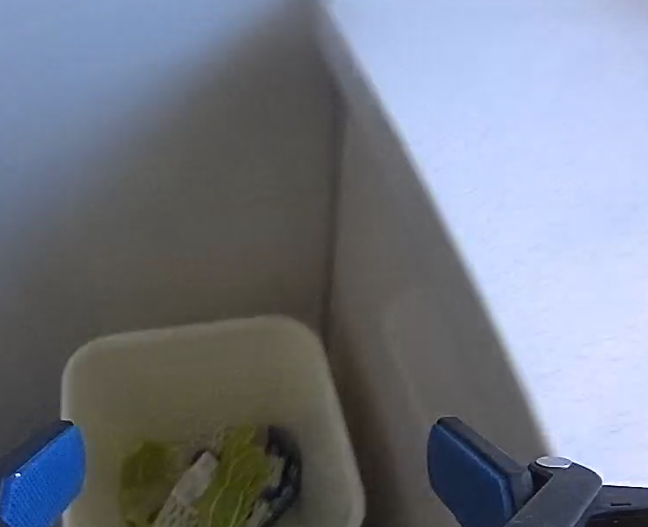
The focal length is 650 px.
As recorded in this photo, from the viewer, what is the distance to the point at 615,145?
0.282 meters

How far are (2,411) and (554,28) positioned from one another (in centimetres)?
57.8

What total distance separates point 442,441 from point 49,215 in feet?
1.233

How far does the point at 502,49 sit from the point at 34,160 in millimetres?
293

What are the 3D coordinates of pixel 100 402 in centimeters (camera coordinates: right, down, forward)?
(-19.1, 11.9, 52.6)

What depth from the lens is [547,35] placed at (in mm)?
337

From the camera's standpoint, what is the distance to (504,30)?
337mm

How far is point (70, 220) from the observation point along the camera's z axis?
1.404 ft

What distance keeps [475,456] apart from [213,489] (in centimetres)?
53.7

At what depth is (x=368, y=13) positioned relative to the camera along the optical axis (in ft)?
1.115

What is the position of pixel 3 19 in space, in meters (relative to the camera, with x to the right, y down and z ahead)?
(-0.172, -0.136, 0.307)

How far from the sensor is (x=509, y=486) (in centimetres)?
9.5

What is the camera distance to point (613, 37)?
0.341 metres

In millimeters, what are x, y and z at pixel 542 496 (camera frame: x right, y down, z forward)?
(31, 32, 83)

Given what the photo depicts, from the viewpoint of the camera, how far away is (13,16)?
0.308m

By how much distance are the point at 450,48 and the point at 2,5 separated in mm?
242

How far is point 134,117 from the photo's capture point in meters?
0.380

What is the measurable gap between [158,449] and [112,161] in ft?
1.029
